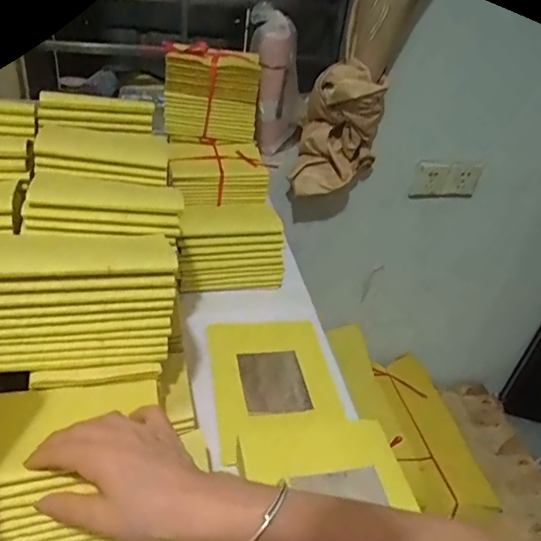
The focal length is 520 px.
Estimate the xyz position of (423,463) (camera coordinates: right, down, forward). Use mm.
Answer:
(369, 467, 1247)

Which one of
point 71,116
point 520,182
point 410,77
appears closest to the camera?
point 520,182

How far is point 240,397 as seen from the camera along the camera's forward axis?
0.663m

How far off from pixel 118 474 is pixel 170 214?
0.970 ft

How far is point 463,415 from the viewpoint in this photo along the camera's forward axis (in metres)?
1.756

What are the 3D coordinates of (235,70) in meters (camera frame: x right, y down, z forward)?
(-0.059, -0.340, 0.878)

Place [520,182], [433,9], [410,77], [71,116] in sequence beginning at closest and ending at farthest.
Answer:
[520,182] → [71,116] → [433,9] → [410,77]

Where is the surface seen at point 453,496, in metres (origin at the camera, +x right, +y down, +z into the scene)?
(0.467, 0.576, 1.317)

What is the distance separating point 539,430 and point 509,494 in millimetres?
427

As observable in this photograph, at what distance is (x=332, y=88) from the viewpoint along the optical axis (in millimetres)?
989

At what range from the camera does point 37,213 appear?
538 millimetres

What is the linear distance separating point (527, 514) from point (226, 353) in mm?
1228

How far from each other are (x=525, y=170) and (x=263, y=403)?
0.469 metres

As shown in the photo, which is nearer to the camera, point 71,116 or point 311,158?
point 71,116

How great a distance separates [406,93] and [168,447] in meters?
0.885

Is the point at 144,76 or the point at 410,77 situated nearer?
the point at 410,77

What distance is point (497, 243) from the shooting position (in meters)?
0.387

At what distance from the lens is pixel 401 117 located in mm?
1092

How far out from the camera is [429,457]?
126.9cm

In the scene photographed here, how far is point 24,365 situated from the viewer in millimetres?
473

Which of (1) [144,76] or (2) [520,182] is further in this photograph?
(1) [144,76]

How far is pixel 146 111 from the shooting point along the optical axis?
30.15 inches

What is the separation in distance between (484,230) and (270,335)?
1.316 ft
